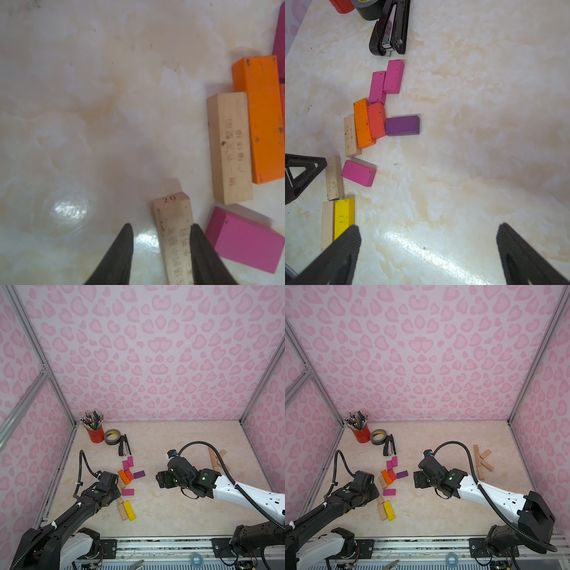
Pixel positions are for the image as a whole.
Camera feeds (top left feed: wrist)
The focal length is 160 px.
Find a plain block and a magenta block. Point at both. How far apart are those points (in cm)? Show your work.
Plain block: pixel (171, 210), depth ≈ 10.6 cm
Magenta block: pixel (244, 242), depth ≈ 11.8 cm
Offset in the image plane ≈ 6.1 cm
Depth offset = 11.8 − 10.6 = 1.2 cm
Total distance = √(offset in the image plane² + depth offset²) = √(6.1² + 1.2²) = 6.2 cm
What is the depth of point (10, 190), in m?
0.100
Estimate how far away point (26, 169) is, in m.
0.101
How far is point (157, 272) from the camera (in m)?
0.120
